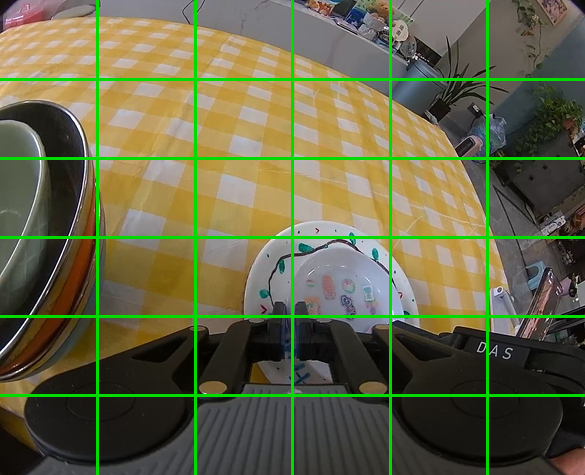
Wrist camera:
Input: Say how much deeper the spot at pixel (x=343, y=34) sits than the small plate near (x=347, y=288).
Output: 100.2 cm
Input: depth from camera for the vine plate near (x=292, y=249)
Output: 19.0 cm
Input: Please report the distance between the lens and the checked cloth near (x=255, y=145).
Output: 25.0 cm
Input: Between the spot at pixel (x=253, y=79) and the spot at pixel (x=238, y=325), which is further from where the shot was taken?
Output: The spot at pixel (x=253, y=79)
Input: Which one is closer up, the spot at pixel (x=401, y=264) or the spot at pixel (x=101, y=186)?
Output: The spot at pixel (x=101, y=186)
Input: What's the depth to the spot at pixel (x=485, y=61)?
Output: 131.5 cm
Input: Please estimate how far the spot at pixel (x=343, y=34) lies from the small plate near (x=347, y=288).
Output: 160.1 cm
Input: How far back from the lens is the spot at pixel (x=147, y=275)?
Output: 15.6 cm
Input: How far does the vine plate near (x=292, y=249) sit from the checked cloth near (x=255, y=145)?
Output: 12.1 cm
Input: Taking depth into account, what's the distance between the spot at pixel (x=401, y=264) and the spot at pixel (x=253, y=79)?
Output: 29.2 cm
